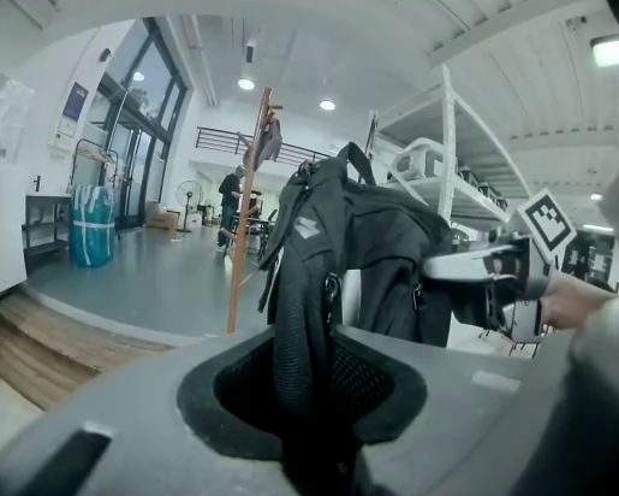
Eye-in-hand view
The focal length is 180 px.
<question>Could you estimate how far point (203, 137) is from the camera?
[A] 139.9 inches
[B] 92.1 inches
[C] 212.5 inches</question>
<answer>C</answer>
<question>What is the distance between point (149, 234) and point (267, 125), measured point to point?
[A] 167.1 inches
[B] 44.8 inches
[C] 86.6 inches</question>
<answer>A</answer>
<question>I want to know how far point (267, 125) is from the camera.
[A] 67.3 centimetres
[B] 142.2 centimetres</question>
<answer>A</answer>
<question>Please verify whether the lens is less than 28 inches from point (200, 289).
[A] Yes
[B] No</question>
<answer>B</answer>
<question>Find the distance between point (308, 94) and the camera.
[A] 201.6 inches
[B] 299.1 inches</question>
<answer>A</answer>
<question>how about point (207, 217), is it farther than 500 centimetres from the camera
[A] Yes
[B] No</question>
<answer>A</answer>
